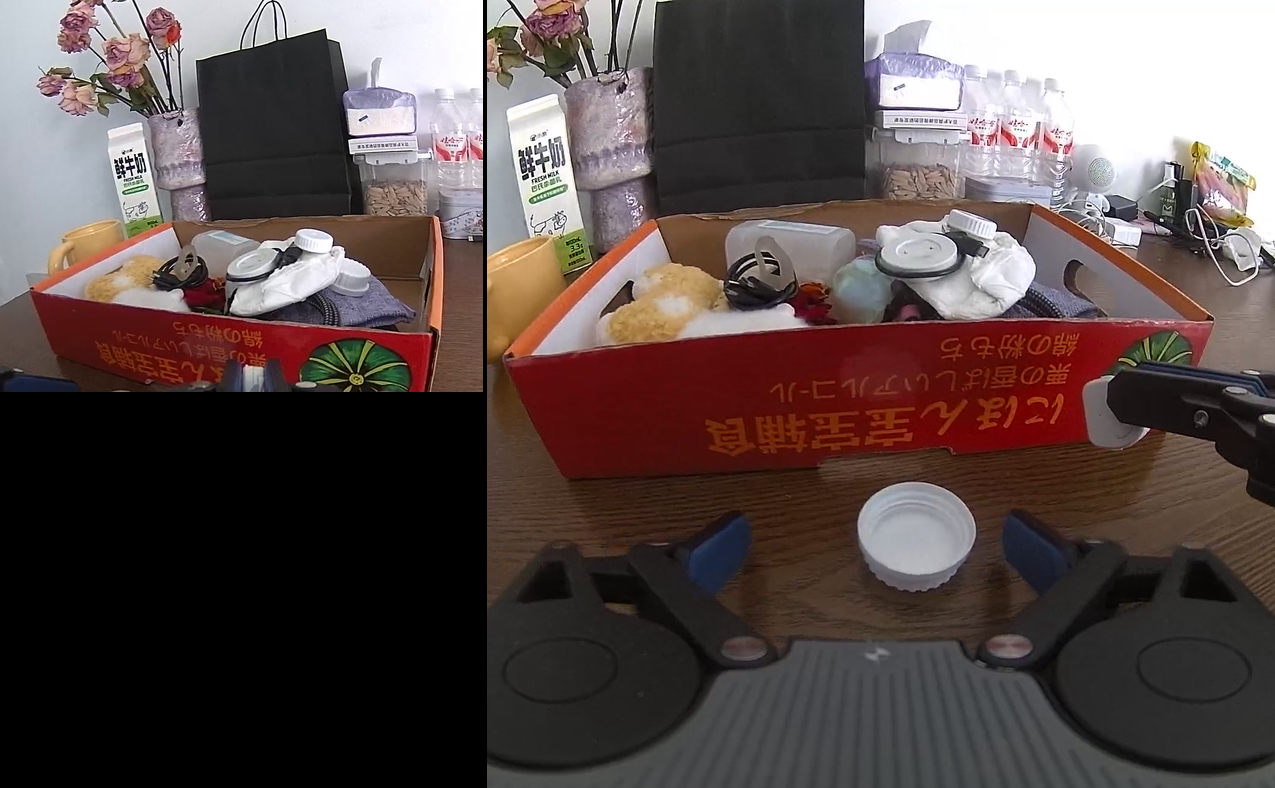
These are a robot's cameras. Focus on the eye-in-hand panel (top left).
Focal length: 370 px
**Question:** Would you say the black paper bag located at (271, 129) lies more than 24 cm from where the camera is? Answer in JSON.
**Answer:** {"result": true}

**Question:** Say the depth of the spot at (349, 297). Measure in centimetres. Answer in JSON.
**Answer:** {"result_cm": 25.3}

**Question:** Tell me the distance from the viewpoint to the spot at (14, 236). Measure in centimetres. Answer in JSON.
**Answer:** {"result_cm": 125.2}

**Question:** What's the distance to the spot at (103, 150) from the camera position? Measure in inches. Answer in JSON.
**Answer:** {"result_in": 36.7}

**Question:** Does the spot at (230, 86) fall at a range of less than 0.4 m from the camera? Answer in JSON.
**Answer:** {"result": false}

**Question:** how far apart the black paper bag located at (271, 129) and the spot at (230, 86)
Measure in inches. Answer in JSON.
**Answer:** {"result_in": 4.3}

